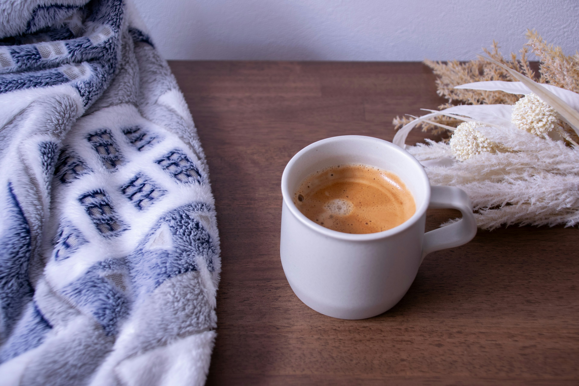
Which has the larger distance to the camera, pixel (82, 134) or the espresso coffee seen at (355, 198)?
Pixel (82, 134)
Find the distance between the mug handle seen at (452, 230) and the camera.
315mm
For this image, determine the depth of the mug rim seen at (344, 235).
267mm
